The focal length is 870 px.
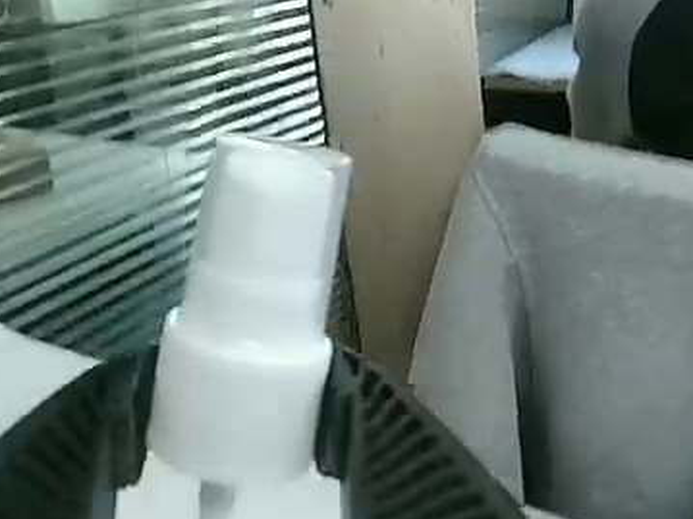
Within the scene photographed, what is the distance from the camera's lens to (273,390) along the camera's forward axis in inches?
4.96

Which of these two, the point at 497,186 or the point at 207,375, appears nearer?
the point at 207,375

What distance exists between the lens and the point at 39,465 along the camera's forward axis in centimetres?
10.0

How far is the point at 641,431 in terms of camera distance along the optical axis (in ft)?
1.65

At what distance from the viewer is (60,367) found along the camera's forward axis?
646 millimetres

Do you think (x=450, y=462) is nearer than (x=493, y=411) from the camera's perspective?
Yes

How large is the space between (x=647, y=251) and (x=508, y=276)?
80 millimetres

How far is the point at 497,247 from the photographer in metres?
0.51

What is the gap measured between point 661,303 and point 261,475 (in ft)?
1.25

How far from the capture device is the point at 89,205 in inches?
34.16

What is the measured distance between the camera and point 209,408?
0.13 metres

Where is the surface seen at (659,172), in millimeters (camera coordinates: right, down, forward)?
(159, -45, 461)

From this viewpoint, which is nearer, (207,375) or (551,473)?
(207,375)

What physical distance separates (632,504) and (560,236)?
0.543ft

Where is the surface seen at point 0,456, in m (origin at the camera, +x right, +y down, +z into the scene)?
(-0.041, 0.023, 0.100)

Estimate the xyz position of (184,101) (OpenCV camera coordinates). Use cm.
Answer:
(-18.1, -17.7, 95.7)

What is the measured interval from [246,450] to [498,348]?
41.9cm

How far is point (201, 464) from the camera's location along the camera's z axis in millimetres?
128

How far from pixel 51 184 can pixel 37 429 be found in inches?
30.01

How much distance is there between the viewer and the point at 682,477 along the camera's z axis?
0.50 m

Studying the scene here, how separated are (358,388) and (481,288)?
41.0cm
